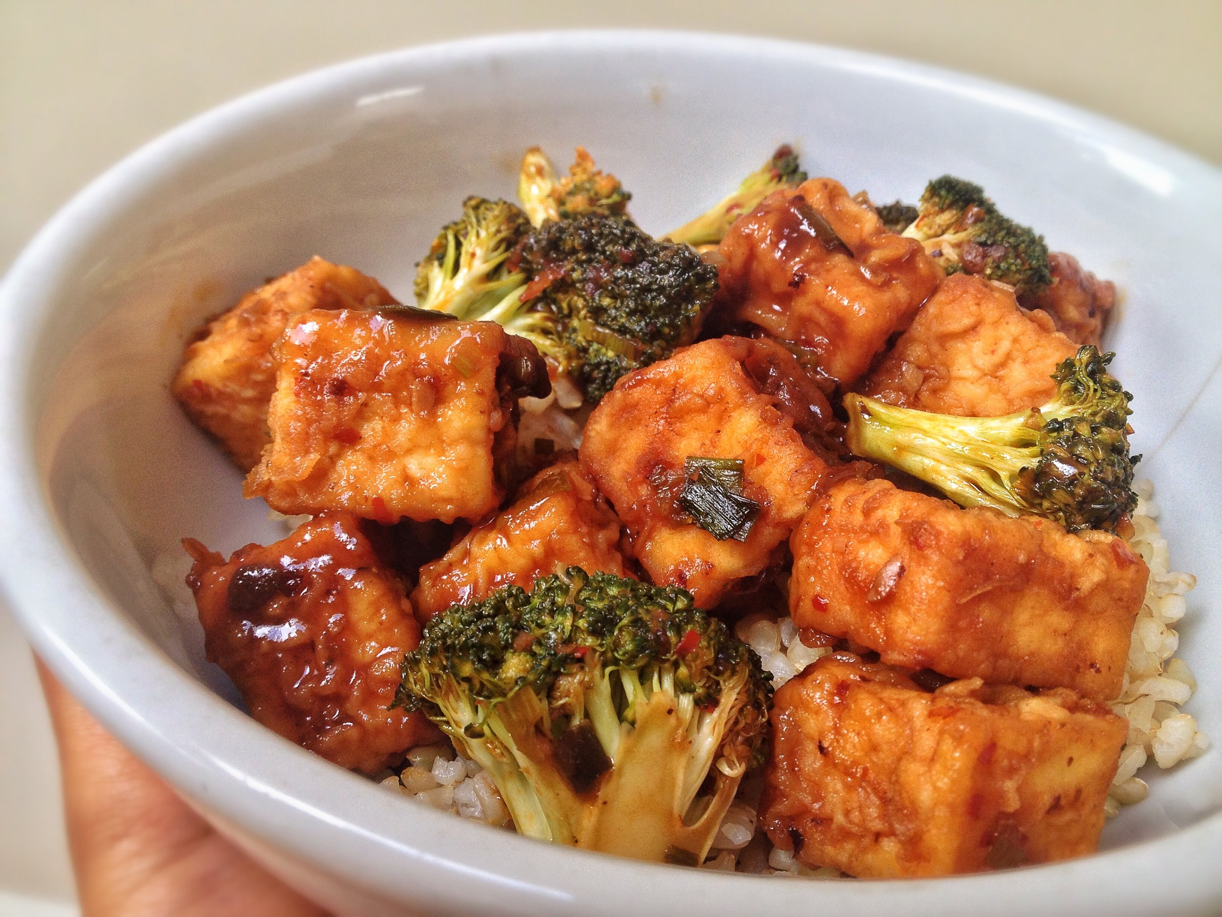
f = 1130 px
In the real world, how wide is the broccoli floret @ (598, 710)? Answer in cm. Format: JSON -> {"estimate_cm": 3.3}
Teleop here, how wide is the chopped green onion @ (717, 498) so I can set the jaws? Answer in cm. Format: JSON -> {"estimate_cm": 0.7}
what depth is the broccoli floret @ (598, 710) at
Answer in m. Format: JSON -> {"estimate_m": 0.107}
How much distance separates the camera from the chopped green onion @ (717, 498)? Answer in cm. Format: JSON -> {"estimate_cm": 11.9}
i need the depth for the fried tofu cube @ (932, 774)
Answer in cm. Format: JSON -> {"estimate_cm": 10.2}
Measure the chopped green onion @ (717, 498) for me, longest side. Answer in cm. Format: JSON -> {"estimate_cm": 1.1}
